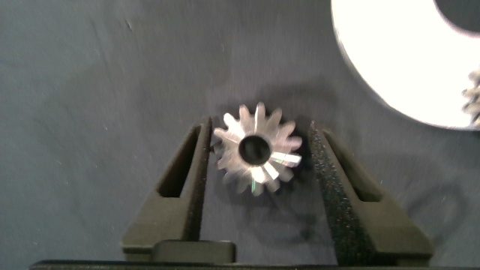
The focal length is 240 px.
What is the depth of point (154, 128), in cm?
13.9
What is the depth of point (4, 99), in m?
0.14
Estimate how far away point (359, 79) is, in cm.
12.8
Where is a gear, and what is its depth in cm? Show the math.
Position in the image: (257, 146)
Endpoints: (222, 153), (301, 143)
Apparent size = sqrt((301 - 222)^2 + (153 - 143)^2) = 80 px
True size: about 3.8 cm
Distance = focal length * true size / apparent size = 240 * 3.8 / 80 = 11.4 cm
